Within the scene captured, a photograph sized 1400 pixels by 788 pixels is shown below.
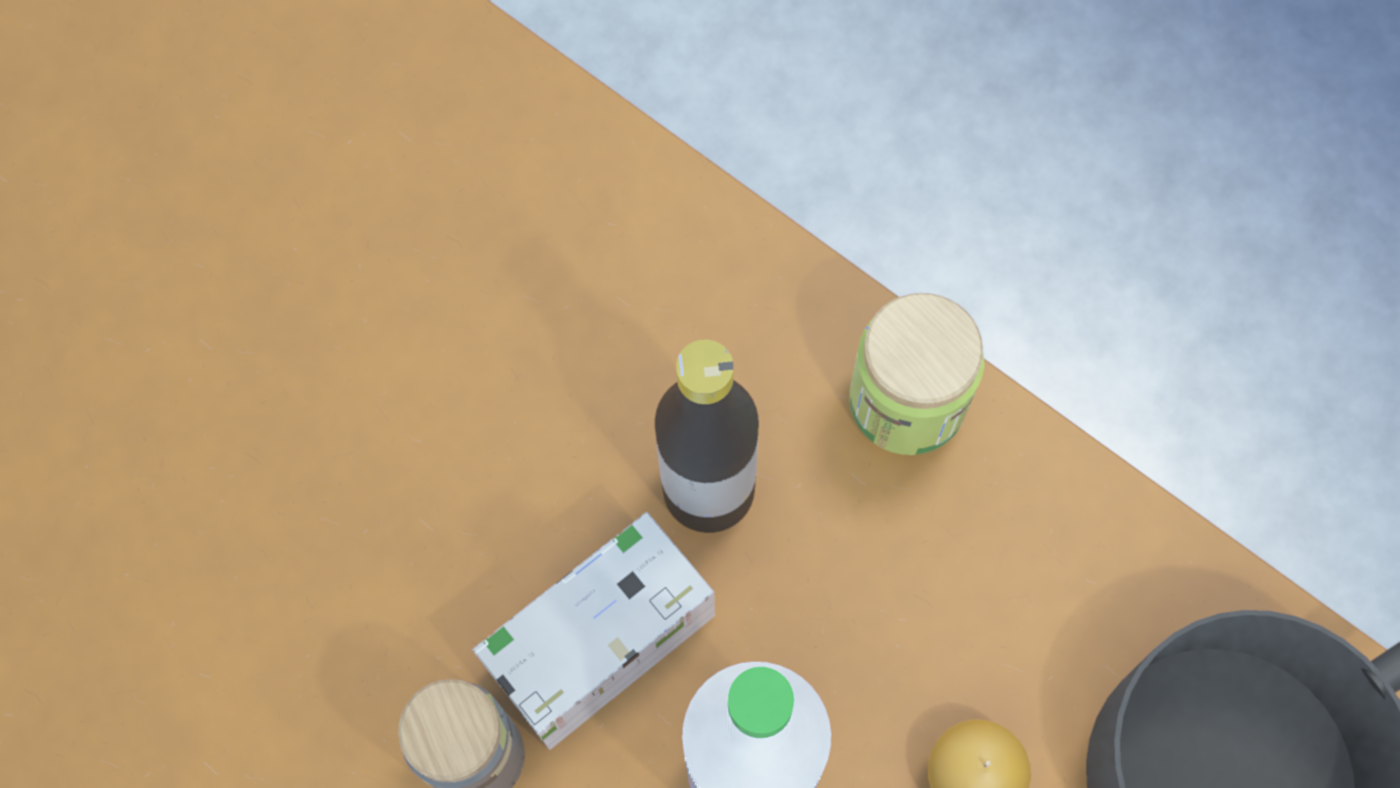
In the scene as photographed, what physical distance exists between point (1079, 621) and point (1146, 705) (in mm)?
65

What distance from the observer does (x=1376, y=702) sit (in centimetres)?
100.1

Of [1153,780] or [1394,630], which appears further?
[1394,630]

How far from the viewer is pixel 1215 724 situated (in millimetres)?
1067

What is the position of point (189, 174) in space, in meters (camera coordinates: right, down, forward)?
(-0.355, -0.152, 1.204)

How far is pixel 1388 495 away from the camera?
6.606 feet

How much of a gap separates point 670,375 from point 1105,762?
1.217 feet

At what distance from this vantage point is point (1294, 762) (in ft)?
3.47

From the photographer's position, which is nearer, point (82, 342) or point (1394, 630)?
point (82, 342)

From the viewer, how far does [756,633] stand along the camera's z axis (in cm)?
109.3

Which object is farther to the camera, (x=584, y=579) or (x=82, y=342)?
(x=82, y=342)

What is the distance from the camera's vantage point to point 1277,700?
1.07m

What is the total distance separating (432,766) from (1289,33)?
5.540 ft

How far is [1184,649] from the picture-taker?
1.07 m

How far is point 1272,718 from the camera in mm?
1067

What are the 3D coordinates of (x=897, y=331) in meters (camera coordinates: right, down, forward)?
(0.119, -0.038, 1.048)

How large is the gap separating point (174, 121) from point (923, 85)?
3.916 feet
